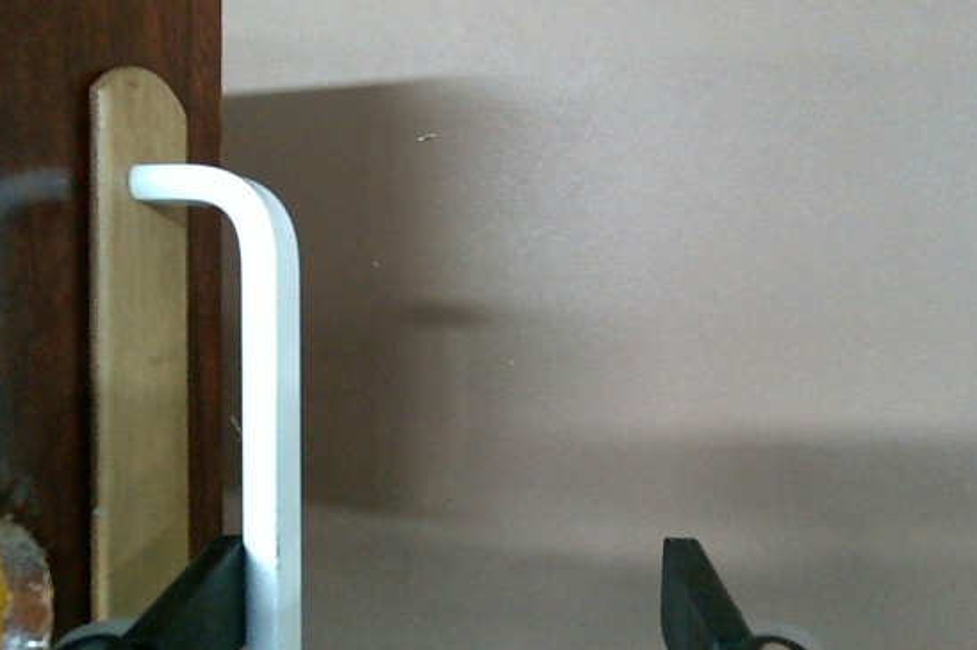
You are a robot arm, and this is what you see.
### how far is the white handle @ [268, 241] away from the gripper tips
Use cm.
8.5

